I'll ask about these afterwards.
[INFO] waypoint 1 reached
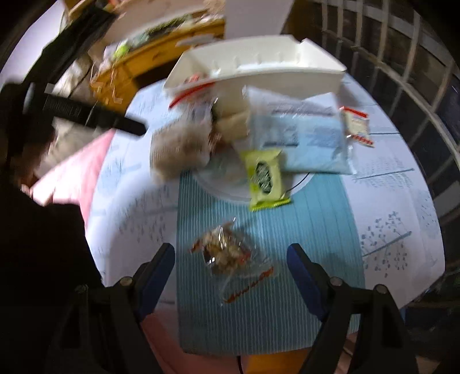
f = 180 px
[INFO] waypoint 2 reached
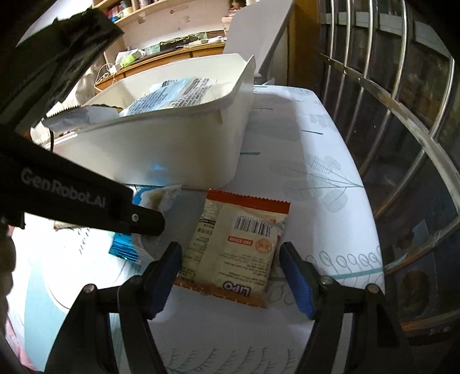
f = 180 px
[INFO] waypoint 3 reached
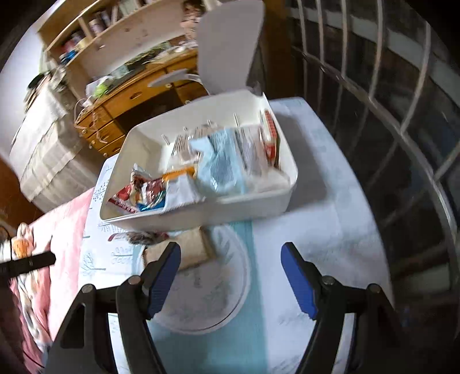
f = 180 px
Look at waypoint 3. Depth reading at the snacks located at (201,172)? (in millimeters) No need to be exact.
250 mm

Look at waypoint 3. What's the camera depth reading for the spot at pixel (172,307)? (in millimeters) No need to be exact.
234 mm

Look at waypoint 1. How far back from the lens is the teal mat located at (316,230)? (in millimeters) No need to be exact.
194 mm

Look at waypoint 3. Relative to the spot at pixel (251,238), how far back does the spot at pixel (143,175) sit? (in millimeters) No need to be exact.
52 mm

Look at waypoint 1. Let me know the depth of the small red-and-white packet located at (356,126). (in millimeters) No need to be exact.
229 mm

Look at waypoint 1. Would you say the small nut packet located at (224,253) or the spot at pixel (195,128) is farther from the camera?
the spot at pixel (195,128)

